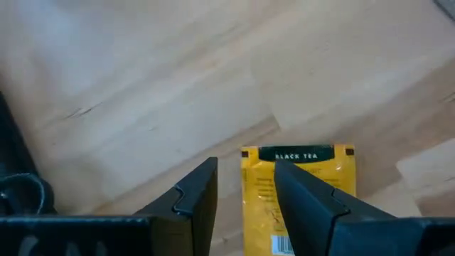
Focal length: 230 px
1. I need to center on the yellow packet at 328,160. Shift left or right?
Right for the yellow packet at 328,160.
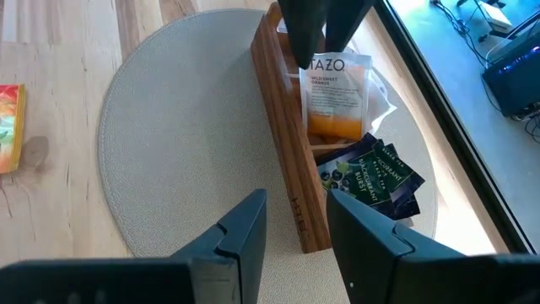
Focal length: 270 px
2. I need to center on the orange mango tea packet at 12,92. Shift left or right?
Left for the orange mango tea packet at 12,92.
